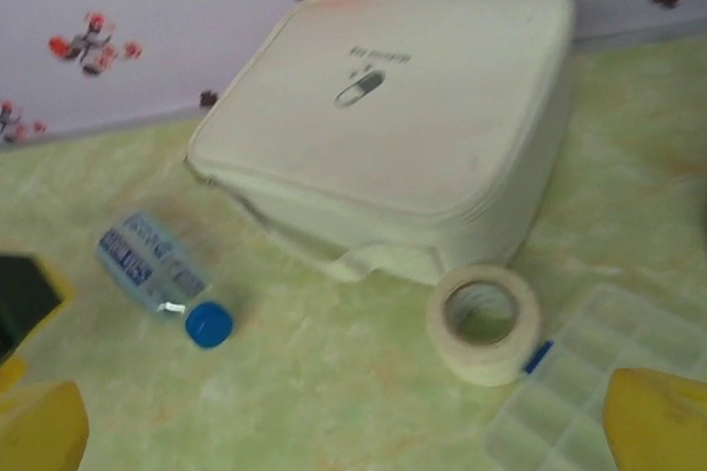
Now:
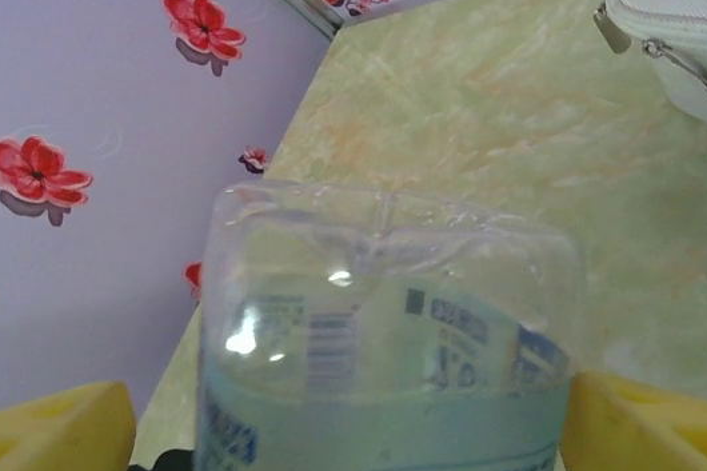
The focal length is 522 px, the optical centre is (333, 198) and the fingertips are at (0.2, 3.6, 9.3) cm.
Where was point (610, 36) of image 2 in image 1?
[194, 174]
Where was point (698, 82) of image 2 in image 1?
[239, 204]
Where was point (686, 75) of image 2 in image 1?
[232, 200]
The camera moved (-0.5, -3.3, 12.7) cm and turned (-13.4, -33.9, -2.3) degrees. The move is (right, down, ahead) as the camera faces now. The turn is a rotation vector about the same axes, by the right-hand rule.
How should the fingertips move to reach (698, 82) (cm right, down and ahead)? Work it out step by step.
In image 1: (239, 204)
Lens distortion: small
Without the rotation = (239, 204) rotated by (13.4, 33.9, 2.3) degrees = (568, 74)
Disparity in x = 568 - 698 = -130 px
Pixels from centre = 568 - 333 = 235 px
Depth = (focal length * move right - pixels from centre * move ahead) / disparity = (522 * (-0.5) - 235 * 12.7) / (-130) = (-261 - 2984.5) / (-130) = -3245.5 / (-130) = 25.0 cm
Right of the camera ≈ 17.8 cm
Down from the camera ≈ -5.6 cm
From the fingertips = (right, down, depth) - fingertips = (17.8, -5.6, 25.0) - (0.2, 3.6, 9.3) = (17.6, -9.2, 15.7) cm
Would closing now pinch that exact spot? no
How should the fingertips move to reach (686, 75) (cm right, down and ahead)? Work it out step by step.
In image 1: (232, 200)
Lens distortion: small
Without the rotation = (232, 200) rotated by (13.4, 33.9, 2.3) degrees = (560, 70)
Disparity in x = 560 - 686 = -126 px
Pixels from centre = 560 - 333 = 227 px
Depth = (focal length * move right - pixels from centre * move ahead) / disparity = (522 * (-0.5) - 227 * 12.7) / (-126) = (-261 - 2882.9) / (-126) = -3143.9 / (-126) = 25.0 cm
Right of the camera ≈ 17.2 cm
Down from the camera ≈ -6.0 cm
From the fingertips = (right, down, depth) - fingertips = (17.2, -6.0, 25.0) - (0.2, 3.6, 9.3) = (17.0, -9.6, 15.7) cm
Would closing now pinch that exact spot? no
